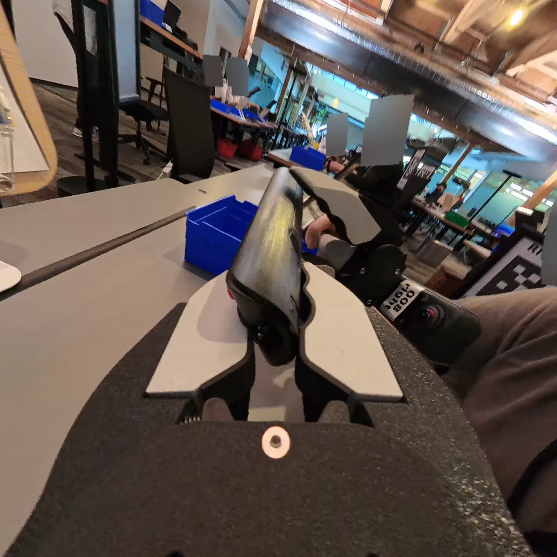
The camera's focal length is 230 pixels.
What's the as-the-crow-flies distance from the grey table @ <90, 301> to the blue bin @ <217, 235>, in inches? Somewhere around 8.1 inches.
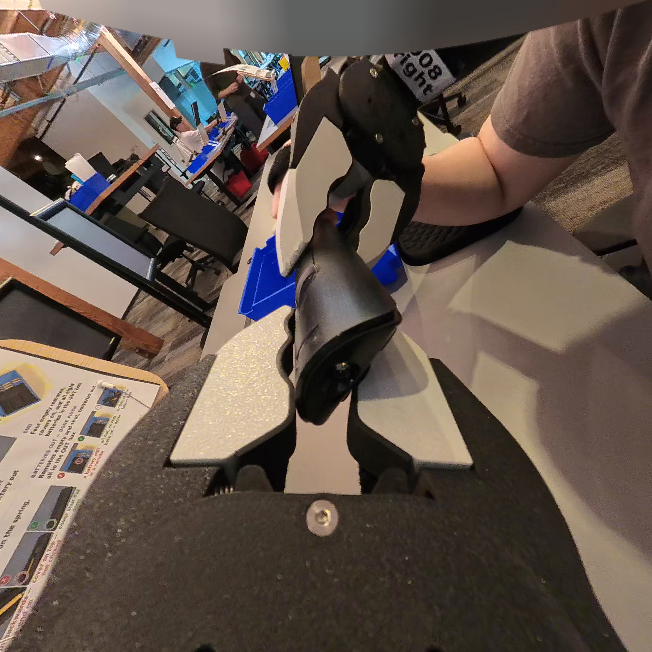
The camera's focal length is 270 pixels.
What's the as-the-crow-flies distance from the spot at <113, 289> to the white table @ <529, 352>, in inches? Somewhere around 236.8 inches.
